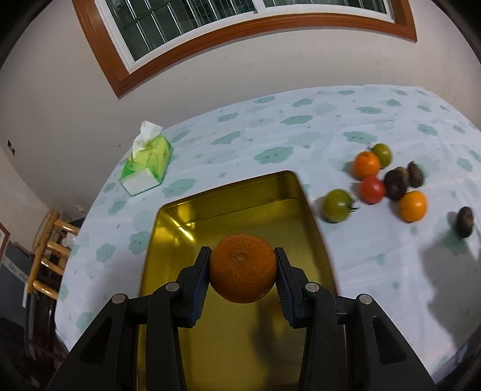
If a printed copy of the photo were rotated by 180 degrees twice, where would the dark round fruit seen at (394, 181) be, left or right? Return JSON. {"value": "right"}
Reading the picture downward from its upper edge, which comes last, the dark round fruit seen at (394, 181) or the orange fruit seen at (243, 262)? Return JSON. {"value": "the orange fruit"}
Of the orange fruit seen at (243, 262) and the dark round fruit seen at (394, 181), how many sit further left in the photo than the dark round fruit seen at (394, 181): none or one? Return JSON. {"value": "one"}
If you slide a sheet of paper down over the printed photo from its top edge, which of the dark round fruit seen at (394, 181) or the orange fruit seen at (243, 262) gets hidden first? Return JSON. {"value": "the dark round fruit"}
